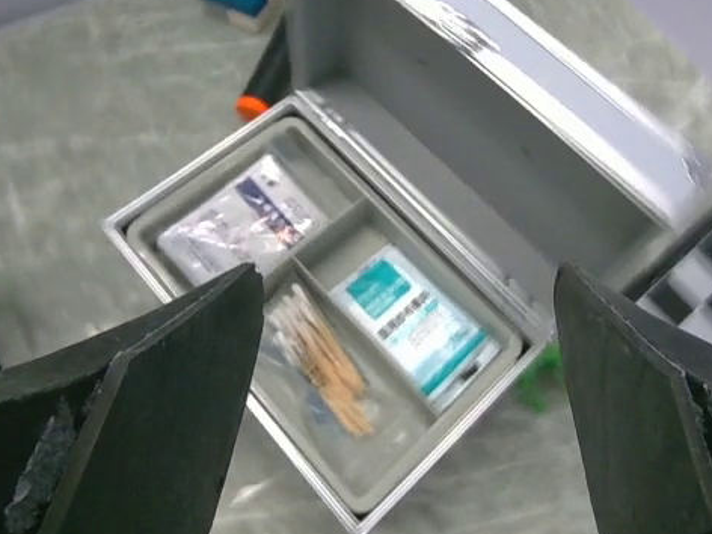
axial distance tip to the lid at (647, 160):
0.090 meters.
the lid at (647, 160) left or right of hand:
Right.
